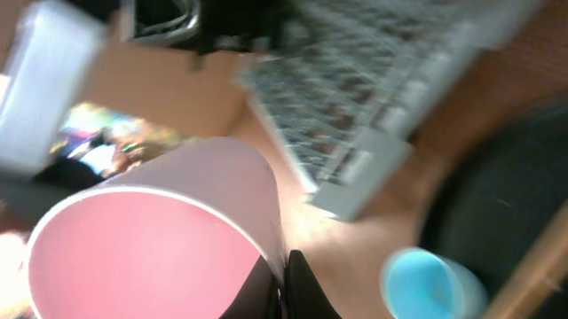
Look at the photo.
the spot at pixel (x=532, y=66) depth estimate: 324 mm
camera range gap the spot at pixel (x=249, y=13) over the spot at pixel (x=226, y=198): 175 mm
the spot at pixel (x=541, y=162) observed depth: 293 mm
